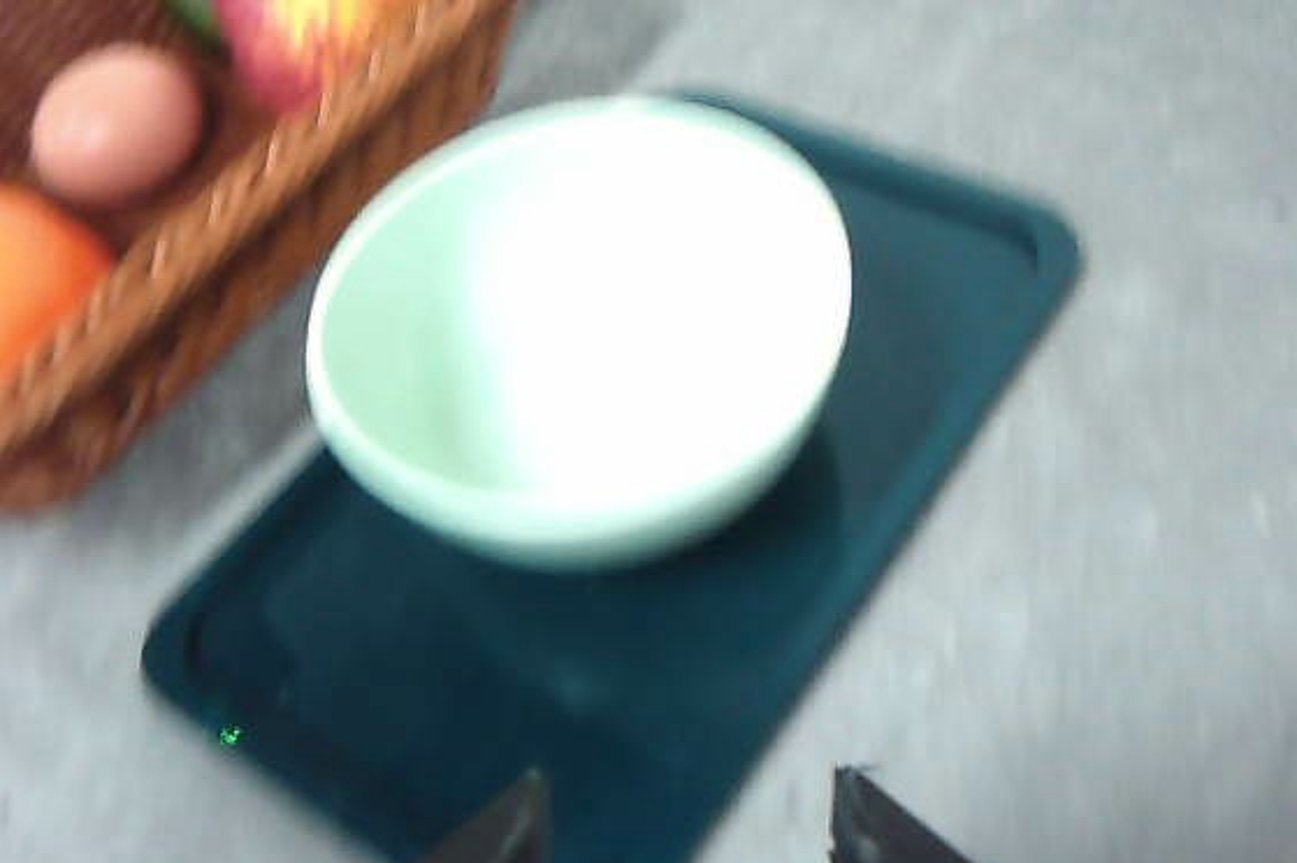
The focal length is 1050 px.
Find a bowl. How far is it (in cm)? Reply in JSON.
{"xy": [581, 318], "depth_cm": 31.1}
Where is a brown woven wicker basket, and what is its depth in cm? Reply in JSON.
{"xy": [272, 191], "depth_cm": 29.8}
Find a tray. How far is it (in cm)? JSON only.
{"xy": [390, 671], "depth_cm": 27.9}
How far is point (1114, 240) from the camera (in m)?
0.324
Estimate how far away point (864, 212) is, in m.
0.339
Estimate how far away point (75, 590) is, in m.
0.309
